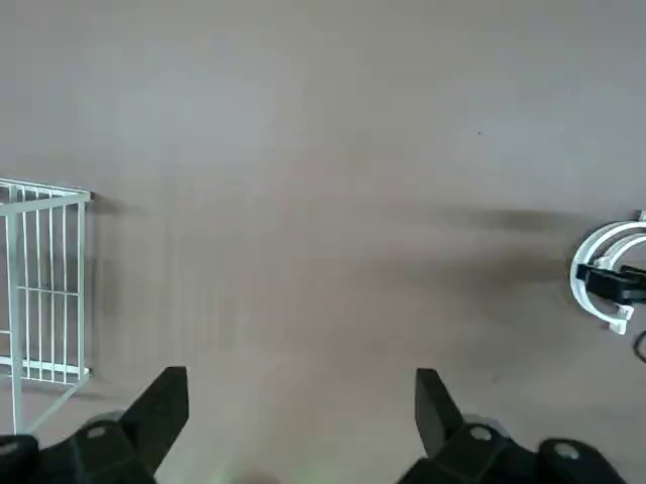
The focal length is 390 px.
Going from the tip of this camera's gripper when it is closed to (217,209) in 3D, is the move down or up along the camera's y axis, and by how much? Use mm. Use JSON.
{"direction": "up", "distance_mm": 109}

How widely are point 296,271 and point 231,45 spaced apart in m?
0.34

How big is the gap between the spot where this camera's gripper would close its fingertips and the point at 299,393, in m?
0.54

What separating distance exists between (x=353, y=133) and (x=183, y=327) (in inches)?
16.13

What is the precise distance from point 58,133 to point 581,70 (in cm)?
76.7

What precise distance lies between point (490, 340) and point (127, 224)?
606mm

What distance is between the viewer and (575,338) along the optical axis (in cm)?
63.2

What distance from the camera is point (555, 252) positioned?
1.994ft

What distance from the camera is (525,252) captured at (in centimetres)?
60.9

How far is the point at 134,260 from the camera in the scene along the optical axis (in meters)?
0.61

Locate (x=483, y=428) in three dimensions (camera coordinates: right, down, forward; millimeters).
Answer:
(40, 45, 97)

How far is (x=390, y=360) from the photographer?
0.65 metres

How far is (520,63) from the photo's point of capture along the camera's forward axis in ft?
1.81

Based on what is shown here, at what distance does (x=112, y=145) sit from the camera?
57.8 centimetres

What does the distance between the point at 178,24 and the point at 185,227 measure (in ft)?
0.95

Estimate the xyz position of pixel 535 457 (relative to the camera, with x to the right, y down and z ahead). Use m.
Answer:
(0.052, 0.052, 0.095)

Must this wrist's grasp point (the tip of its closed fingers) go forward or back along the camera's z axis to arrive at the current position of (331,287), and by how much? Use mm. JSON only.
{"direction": "forward", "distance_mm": 467}

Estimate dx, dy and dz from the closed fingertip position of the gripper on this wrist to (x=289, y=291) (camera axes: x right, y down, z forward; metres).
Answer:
(-0.048, 0.020, 0.469)

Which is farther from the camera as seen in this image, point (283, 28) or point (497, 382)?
point (497, 382)

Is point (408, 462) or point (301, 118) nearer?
point (301, 118)

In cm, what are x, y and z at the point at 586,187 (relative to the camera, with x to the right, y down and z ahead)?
(39.6, -9.2, 58.7)

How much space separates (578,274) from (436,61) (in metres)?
0.39

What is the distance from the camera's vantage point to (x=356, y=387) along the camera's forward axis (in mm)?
658

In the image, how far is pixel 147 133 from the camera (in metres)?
0.57
